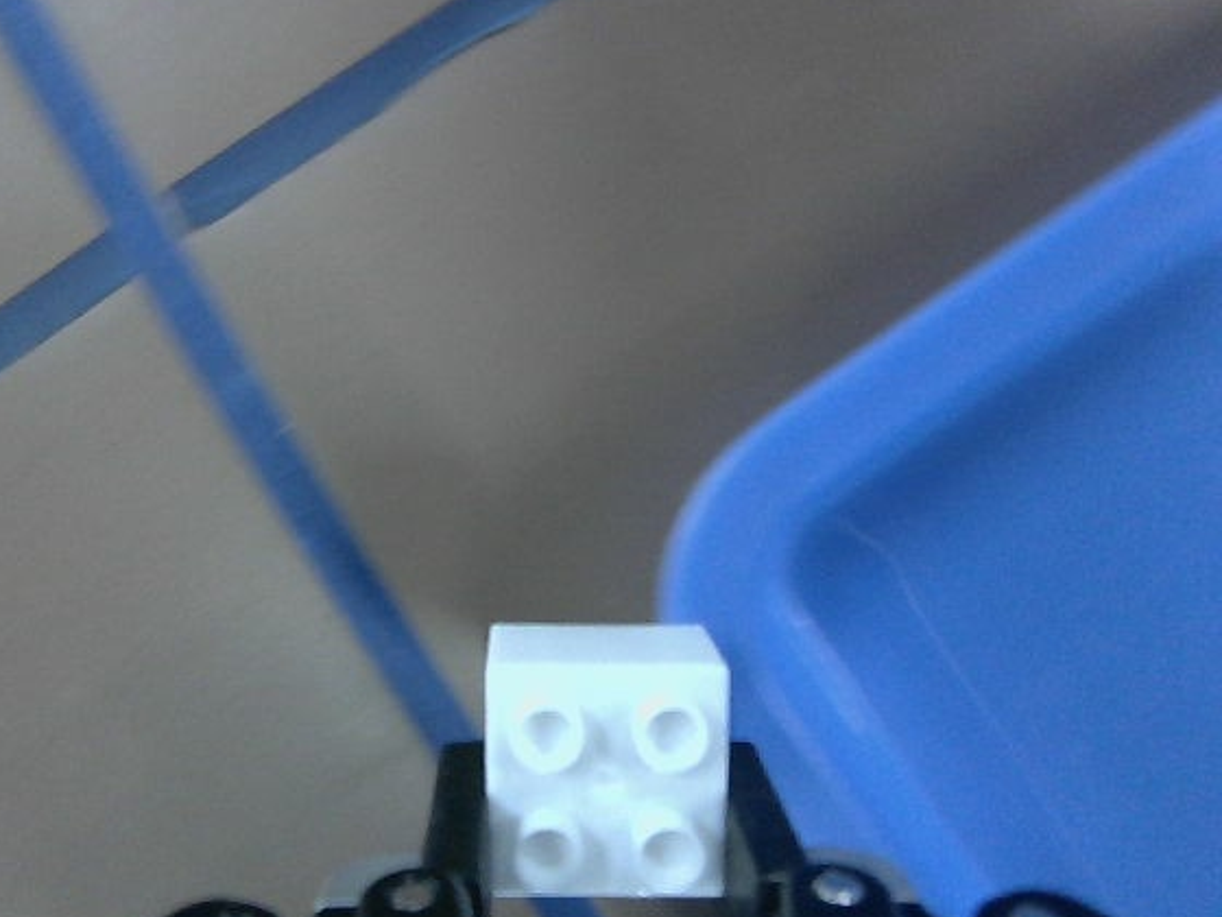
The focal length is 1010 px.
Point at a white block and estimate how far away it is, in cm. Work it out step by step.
Position in the image: (603, 715)
Endpoints: (607, 627), (607, 896)
Size in pixels = 896 - 627 = 269 px
True size ≈ 3.6 cm
Depth = focal length × true size / size in pixels = 1010 × 3.6 / 269 = 13.5 cm
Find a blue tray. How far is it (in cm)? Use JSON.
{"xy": [948, 568], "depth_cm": 19.2}
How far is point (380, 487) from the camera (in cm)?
19.7
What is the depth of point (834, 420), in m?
0.160
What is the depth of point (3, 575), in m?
0.201
